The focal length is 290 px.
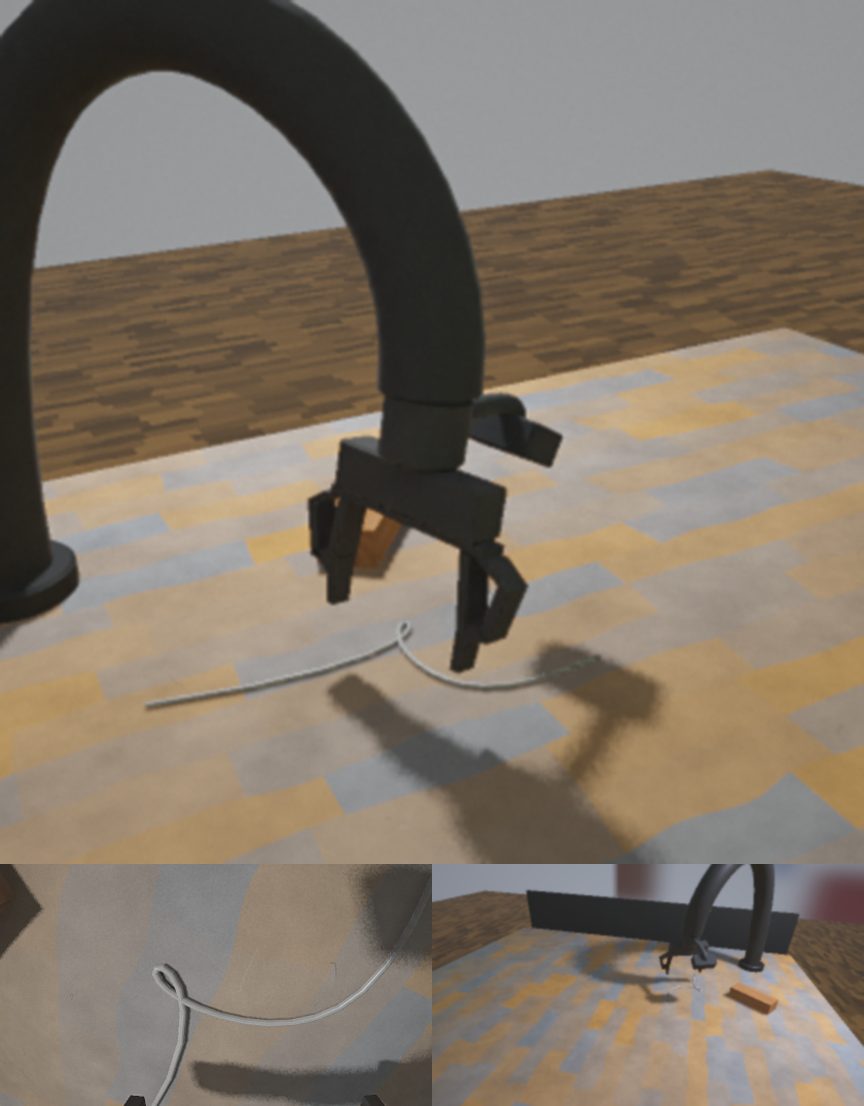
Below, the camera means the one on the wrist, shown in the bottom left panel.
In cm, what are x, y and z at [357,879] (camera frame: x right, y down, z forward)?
(5.5, -4.3, 10.1)

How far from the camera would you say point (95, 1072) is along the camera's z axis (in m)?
0.17

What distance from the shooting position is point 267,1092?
166 millimetres

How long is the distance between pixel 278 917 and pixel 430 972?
82 mm

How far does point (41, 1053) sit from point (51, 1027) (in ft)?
0.10

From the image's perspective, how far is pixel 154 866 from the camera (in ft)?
0.35

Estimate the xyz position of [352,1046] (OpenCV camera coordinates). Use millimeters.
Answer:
(73, 33, 144)

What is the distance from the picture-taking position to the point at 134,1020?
0.15 m

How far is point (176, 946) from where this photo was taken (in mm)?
124

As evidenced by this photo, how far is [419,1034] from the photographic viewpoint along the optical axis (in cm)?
13.6

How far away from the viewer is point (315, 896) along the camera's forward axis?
107 mm

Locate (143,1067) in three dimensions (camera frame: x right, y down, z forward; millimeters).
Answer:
(-43, 48, 164)

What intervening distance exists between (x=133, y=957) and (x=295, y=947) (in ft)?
0.23

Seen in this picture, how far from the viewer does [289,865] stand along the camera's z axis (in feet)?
0.34

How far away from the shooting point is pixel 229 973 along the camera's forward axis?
0.420 ft
